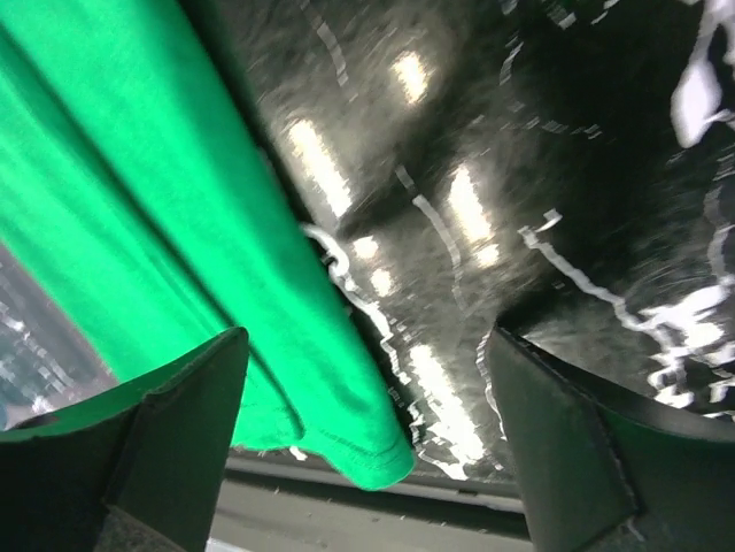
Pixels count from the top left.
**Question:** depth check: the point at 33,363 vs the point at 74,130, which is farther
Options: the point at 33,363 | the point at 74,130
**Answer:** the point at 33,363

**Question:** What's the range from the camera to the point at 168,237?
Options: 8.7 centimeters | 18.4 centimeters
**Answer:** 18.4 centimeters

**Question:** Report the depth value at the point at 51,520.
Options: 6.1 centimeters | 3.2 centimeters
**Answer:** 6.1 centimeters

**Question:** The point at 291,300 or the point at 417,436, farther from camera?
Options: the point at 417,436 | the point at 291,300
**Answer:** the point at 417,436

